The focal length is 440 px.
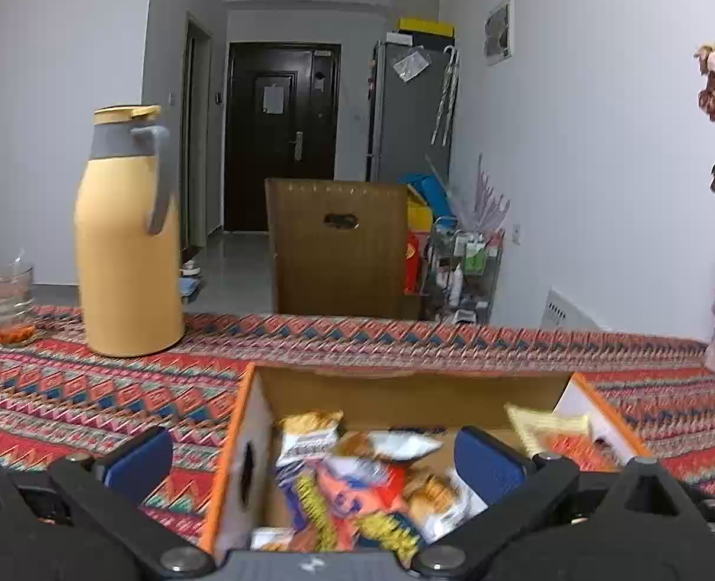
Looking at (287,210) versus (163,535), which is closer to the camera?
(163,535)

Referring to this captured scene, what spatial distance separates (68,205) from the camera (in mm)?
2411

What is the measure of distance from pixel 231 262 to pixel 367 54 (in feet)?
8.854

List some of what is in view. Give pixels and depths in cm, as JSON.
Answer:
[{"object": "dark door", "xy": [283, 133], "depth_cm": 455.8}, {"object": "open cardboard box", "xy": [233, 458], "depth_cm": 27.0}, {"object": "patterned tablecloth", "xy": [73, 381], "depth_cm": 42.9}]

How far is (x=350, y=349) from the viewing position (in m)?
0.588

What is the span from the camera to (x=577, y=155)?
140.6 cm

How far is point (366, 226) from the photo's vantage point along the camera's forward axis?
1.207 m

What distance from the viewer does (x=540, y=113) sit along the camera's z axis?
1668 millimetres

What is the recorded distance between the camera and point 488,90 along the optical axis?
7.334ft

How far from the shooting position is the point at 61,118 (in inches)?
87.29

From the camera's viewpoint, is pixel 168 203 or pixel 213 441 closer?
pixel 213 441

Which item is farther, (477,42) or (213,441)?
(477,42)

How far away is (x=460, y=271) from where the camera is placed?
212.2cm

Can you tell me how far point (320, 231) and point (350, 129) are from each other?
148.95 inches

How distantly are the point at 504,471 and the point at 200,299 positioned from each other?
2.886 meters

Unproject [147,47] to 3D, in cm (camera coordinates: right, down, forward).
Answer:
(-124.4, -153.9, 221.2)

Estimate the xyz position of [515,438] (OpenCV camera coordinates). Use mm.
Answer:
(166, 149, 421)

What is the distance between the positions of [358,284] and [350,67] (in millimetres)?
3930
